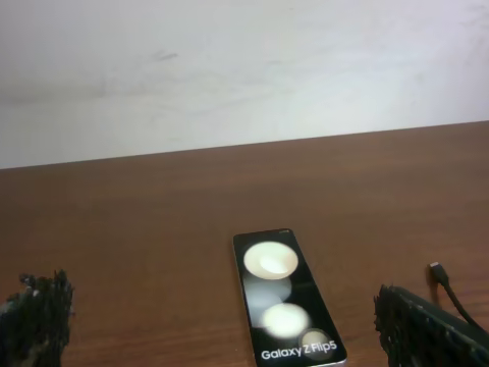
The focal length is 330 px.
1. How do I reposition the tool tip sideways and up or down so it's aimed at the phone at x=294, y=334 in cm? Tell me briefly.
The offset is 5.4 cm right and 16.0 cm down.
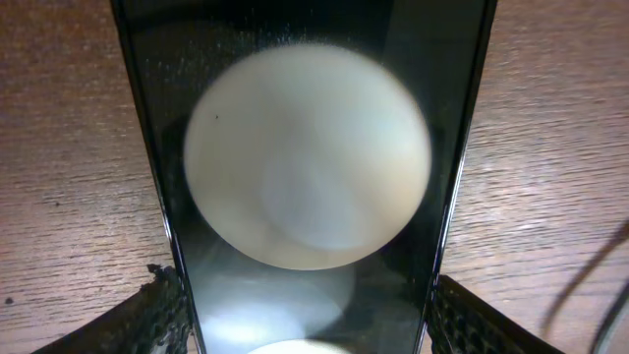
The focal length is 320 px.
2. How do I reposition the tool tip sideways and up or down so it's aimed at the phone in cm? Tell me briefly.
The offset is 1.2 cm right and 0.5 cm down.
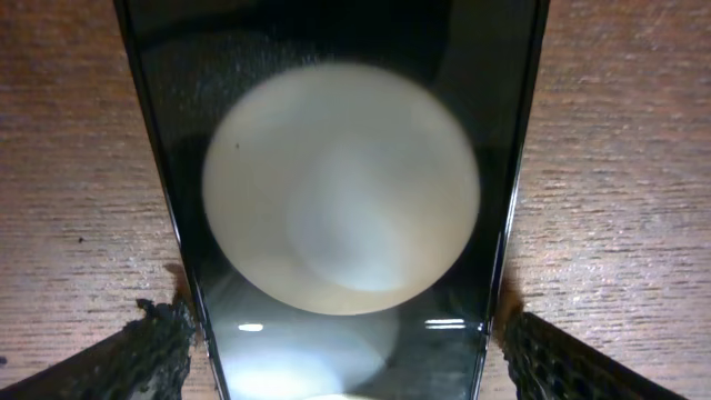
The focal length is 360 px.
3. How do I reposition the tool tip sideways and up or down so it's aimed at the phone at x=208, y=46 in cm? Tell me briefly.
The offset is 2.7 cm left and 6.9 cm up.
